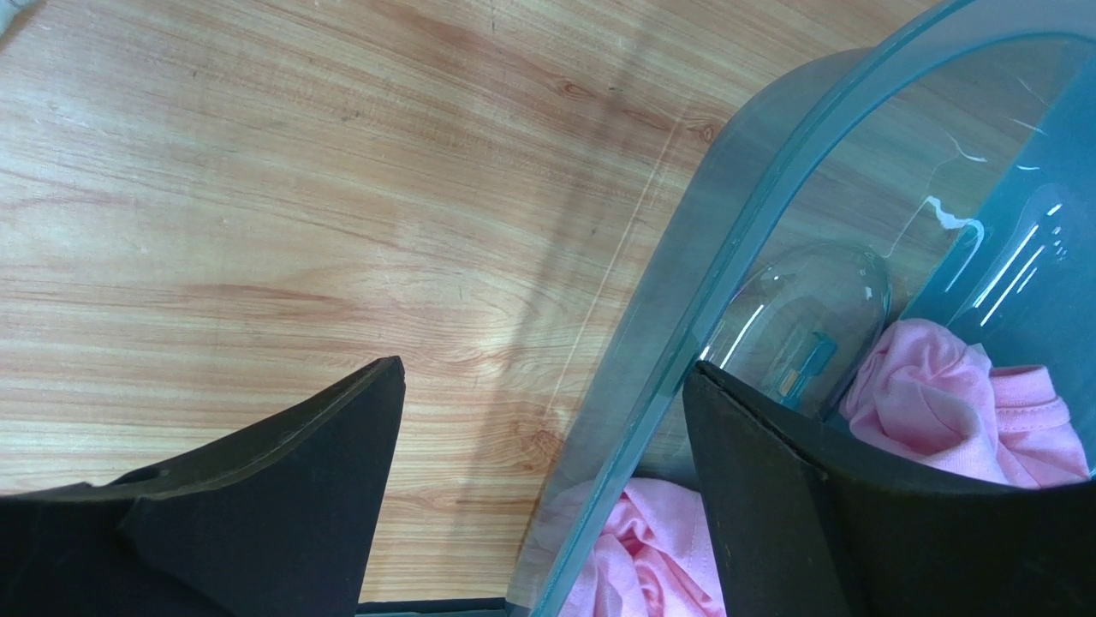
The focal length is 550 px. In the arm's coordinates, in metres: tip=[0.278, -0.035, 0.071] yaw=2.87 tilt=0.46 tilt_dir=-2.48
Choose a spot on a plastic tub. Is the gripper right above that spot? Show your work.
Plastic tub: at (892, 187)
Where the gripper would land: (493, 277)
Error right in the image ≈ 0.169 m
Error up in the image ≈ 0.020 m
Image right, in the arm's axes = (cos(yaw), sin(yaw)) = (cos(2.87), sin(2.87)) = (-0.963, 0.268)
Image up, in the arm's axes = (-sin(yaw), cos(yaw)) = (-0.268, -0.963)
Move = error right × image right + error up × image up = 0.169 × (-0.963, 0.268) + 0.020 × (-0.268, -0.963) = (-0.168, 0.026) m
Goal = tip + move = (0.278, -0.035) + (-0.168, 0.026) = (0.110, -0.009) m
Distance to move = √((-0.168)² + 0.026²) = 0.170 m
Lined up (within 0.02 m)? 0.170 ≥ 0.02, so no
